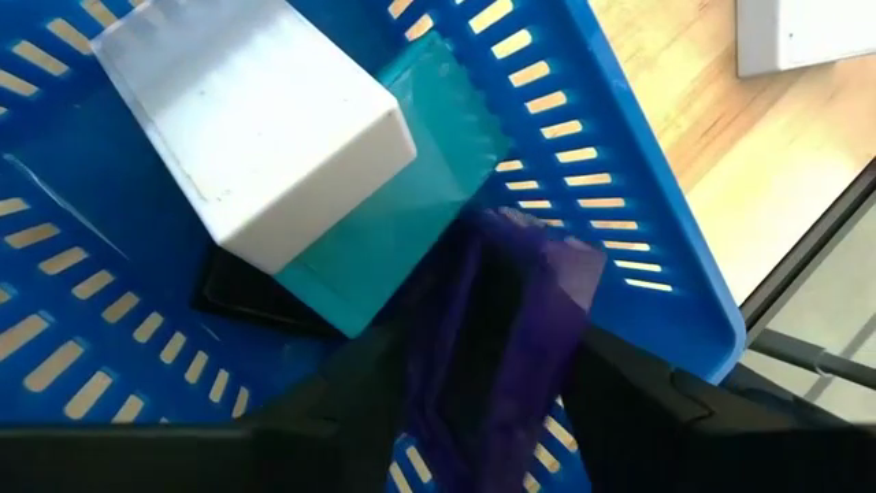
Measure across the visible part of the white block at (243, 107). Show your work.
Physical size ≈ 3.4 cm
Edge pixels: (170, 168), (327, 38)
Size in the image = √((327 − 170)² + (168 − 38)²) = 204 px
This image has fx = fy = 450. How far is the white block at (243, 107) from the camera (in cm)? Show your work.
Depth = focal length × physical size ÷ size in the image = 450 × 3.4 ÷ 204 = 7.5 cm
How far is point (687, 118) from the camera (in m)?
0.17
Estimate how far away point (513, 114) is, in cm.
10.6
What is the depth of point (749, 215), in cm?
19.1
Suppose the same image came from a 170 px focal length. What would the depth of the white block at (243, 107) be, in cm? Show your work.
Depth = focal length × physical size ÷ size in the image = 170 × 3.4 ÷ 204 = 2.8 cm
